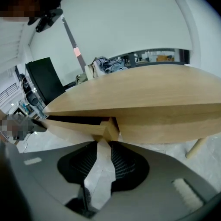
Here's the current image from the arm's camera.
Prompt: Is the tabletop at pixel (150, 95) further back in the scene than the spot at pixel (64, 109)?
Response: no

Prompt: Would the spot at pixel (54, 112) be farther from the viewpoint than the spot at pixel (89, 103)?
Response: yes

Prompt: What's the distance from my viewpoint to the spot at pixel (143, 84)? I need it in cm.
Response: Its depth is about 11.8 cm.

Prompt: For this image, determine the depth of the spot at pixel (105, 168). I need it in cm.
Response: Depth: 35.0 cm.

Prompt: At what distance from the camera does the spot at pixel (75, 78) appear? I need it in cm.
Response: 114.3 cm or so.

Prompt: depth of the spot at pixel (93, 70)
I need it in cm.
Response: Somewhere near 80.8 cm.

